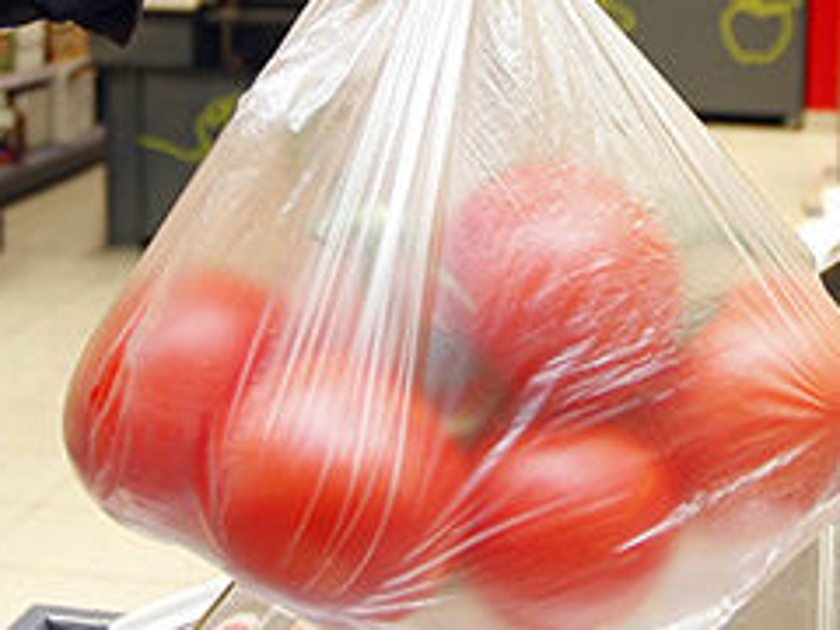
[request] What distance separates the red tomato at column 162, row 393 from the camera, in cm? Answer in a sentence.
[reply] The camera sees the red tomato at column 162, row 393 at a depth of 86.5 cm.
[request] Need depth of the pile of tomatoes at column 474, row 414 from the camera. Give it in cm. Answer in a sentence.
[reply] From the viewpoint of this photo, the pile of tomatoes at column 474, row 414 is 85.6 cm away.
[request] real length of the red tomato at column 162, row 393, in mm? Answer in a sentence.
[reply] At full length, the red tomato at column 162, row 393 measures close to 83 mm.
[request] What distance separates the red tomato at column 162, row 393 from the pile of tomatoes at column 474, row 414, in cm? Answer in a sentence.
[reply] The Euclidean distance from the red tomato at column 162, row 393 to the pile of tomatoes at column 474, row 414 measures 9.9 cm.
